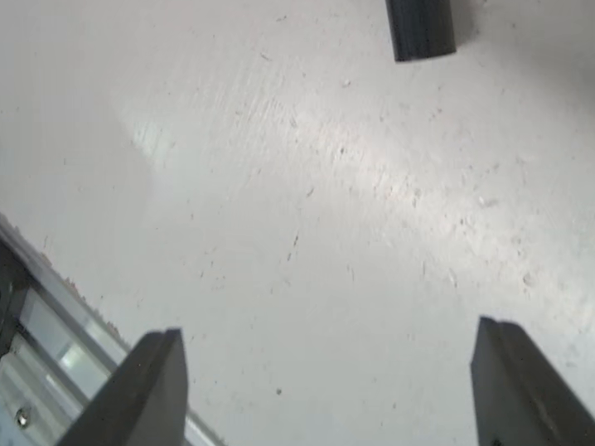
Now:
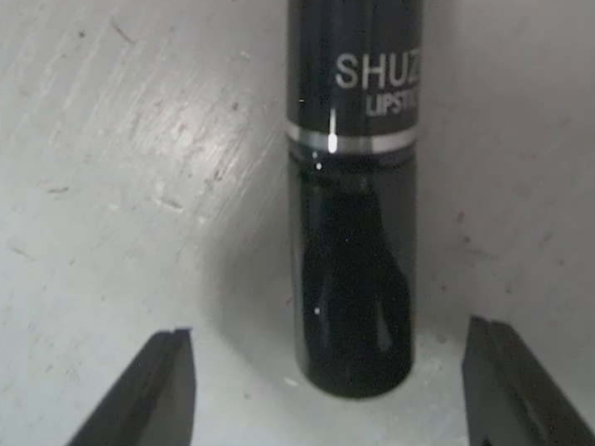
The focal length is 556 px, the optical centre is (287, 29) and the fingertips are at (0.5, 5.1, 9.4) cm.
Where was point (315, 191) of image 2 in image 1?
out of view
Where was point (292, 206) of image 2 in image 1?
out of view
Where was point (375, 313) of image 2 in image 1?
[423, 11]
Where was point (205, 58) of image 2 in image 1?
out of view
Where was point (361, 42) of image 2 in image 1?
out of view
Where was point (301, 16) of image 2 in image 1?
out of view
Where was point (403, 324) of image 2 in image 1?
[441, 20]
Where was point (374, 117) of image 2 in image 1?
out of view
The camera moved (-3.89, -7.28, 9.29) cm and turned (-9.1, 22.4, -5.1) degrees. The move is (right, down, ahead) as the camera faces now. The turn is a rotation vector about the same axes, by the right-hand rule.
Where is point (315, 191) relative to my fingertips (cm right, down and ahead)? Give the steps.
In image 1: out of view, so can't triangulate
Depth ≈ 8.6 cm
Right of the camera ≈ 0.4 cm
Down from the camera ≈ 2.3 cm
From the fingertips = (right, down, depth) − fingertips = (0.4, 2.3, 8.6) − (0.5, 5.1, 9.4) = (-0.1, -2.8, -0.8) cm
Is that point where the fingertips would close? no
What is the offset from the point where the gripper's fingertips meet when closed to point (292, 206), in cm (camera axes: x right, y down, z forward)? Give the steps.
In image 1: out of view, so can't triangulate
Depth ≈ 8.9 cm
Right of the camera ≈ 0.1 cm
Down from the camera ≈ 2.6 cm
From the fingertips = (right, down, depth) − fingertips = (0.1, 2.6, 8.9) − (0.5, 5.1, 9.4) = (-0.4, -2.5, -0.5) cm
Is that point where the fingertips would close? no
